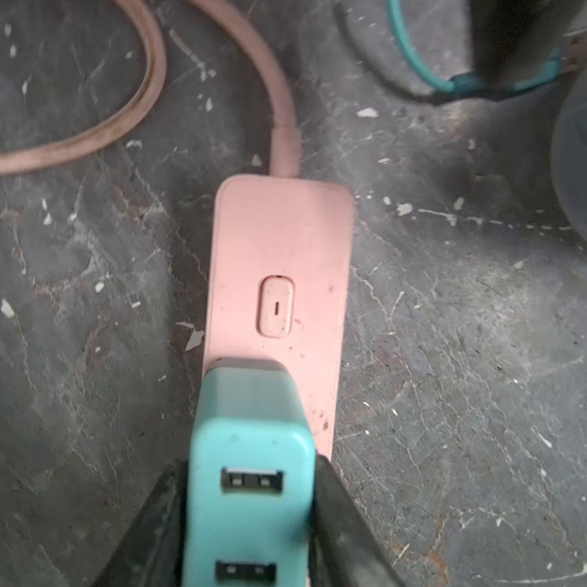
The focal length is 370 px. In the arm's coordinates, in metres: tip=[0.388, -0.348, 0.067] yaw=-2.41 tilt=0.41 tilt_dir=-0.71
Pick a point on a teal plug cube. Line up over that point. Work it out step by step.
Teal plug cube: at (248, 508)
Where the gripper would land: (246, 483)
Error right in the picture ≈ 0.001 m
Error up in the picture ≈ 0.007 m, after correcting for the viewing angle (in raw pixels, the point is below the landing spot)
Picture right, in the arm's axes = (cos(yaw), sin(yaw)) = (cos(-2.41), sin(-2.41)) = (-0.744, -0.668)
Picture up, in the arm's axes = (-sin(yaw), cos(yaw)) = (0.668, -0.744)
Move = error right × picture right + error up × picture up = 0.001 × (-0.744, -0.668) + 0.007 × (0.668, -0.744) = (0.004, -0.006) m
Goal = tip + move = (0.388, -0.348) + (0.004, -0.006) = (0.392, -0.354) m
Length of the move = √(0.004² + (-0.006)²) = 0.007 m
Lined up before the move (within 0.02 m)? 0.007 < 0.02, so yes
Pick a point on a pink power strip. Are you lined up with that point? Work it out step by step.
Pink power strip: at (282, 243)
Where the gripper would land: (246, 483)
Error right in the picture ≈ 0.010 m
Error up in the picture ≈ 0.057 m
Picture right, in the arm's axes = (cos(yaw), sin(yaw)) = (cos(-2.41), sin(-2.41)) = (-0.744, -0.668)
Picture up, in the arm's axes = (-sin(yaw), cos(yaw)) = (0.668, -0.744)
Move = error right × picture right + error up × picture up = 0.010 × (-0.744, -0.668) + 0.057 × (0.668, -0.744) = (0.031, -0.049) m
Goal = tip + move = (0.388, -0.348) + (0.031, -0.049) = (0.419, -0.397) m
Length of the move = √(0.031² + (-0.049)²) = 0.058 m
Lined up (within 0.02 m)? 0.058 ≥ 0.02, so no
